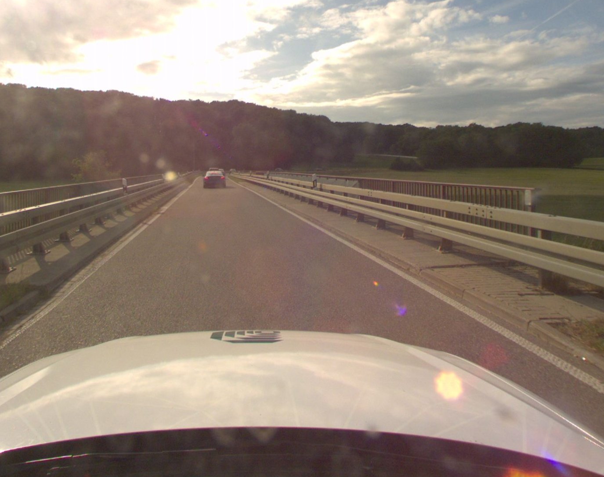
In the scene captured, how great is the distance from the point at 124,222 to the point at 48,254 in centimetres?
415

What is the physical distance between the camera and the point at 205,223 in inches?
435

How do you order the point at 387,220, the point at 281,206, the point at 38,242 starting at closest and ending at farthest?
the point at 38,242, the point at 387,220, the point at 281,206

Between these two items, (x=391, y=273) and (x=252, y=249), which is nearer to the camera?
(x=391, y=273)

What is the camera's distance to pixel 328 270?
6157mm

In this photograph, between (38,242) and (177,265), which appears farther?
(38,242)

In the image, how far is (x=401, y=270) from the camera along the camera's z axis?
624 centimetres

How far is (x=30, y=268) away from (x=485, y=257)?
20.9 feet

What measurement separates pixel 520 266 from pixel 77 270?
20.2 feet

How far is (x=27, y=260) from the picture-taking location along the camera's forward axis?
19.8 ft

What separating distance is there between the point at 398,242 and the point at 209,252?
3233 millimetres

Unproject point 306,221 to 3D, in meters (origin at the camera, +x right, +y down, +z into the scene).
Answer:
(0.09, -0.45, 11.33)

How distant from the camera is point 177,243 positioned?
26.8 ft

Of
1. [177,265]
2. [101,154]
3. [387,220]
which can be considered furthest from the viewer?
[101,154]

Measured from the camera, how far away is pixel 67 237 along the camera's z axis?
814cm

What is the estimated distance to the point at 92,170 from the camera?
43.1 m

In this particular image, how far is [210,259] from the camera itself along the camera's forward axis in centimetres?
682

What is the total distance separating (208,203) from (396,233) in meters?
10.2

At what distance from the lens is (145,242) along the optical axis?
8345mm

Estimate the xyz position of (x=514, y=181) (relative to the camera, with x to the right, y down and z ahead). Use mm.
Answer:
(3246, -907, 7112)

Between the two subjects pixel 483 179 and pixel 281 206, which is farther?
pixel 281 206

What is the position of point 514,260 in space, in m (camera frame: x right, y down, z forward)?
(2.84, 0.25, 6.42)

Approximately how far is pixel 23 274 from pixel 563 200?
96424mm
